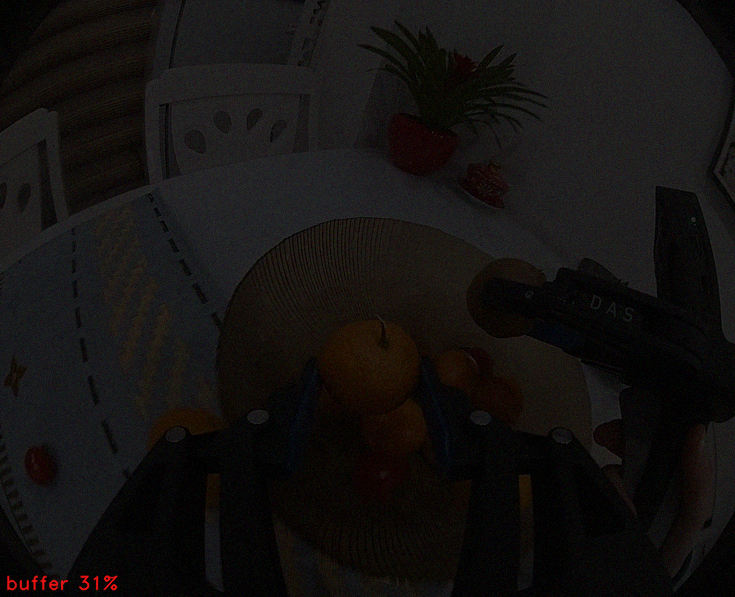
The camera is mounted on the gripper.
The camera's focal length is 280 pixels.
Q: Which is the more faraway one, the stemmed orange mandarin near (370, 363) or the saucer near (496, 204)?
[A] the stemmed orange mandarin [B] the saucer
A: [B] the saucer
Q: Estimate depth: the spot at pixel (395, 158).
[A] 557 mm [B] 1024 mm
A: [A] 557 mm
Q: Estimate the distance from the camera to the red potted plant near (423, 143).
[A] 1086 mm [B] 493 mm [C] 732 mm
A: [B] 493 mm
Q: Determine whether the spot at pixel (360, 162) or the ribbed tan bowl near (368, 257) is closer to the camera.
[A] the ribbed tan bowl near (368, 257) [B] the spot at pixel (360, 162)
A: [A] the ribbed tan bowl near (368, 257)
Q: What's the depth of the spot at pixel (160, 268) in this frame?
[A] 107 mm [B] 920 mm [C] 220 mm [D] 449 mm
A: [C] 220 mm
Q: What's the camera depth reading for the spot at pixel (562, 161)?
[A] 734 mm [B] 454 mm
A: [B] 454 mm
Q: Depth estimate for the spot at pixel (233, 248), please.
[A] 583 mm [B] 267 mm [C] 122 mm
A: [B] 267 mm
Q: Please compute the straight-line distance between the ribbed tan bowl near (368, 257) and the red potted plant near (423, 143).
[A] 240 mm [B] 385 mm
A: [B] 385 mm
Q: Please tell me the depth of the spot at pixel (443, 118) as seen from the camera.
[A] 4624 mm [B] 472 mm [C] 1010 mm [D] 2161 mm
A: [B] 472 mm
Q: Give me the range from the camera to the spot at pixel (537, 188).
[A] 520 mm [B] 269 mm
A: [A] 520 mm
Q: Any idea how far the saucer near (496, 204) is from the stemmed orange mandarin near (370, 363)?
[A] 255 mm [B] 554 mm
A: [B] 554 mm
